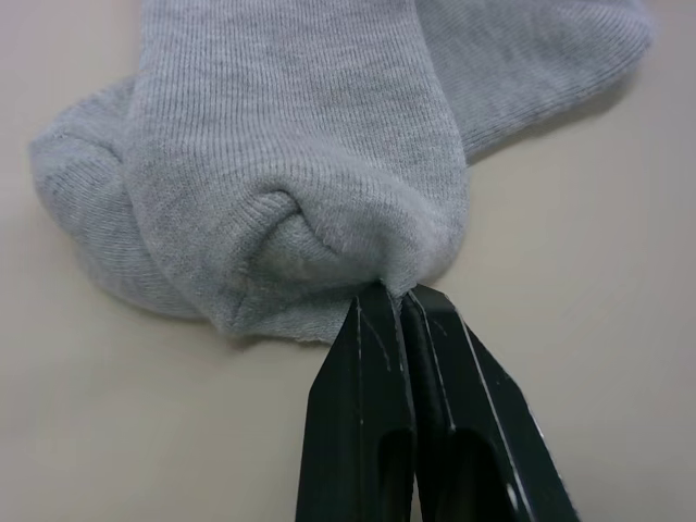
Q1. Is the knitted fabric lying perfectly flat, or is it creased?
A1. It is creased, with a clear fold near the front.

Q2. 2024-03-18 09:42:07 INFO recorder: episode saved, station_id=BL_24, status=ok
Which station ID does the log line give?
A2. BL_24

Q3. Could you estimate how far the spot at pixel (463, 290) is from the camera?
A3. 9.1 cm.

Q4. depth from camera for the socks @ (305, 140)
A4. 9.3 cm.

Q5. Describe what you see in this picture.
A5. Grey ribbed-knit socks lie in an overlapping heap on a plain, pale surface. The black jaws of a gripper reach in from the bottom of the picture and touch the edge of the fabric.

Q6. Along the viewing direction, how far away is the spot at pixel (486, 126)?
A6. 10.4 cm.

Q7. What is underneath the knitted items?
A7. A plain, pale cream surface is underneath them.

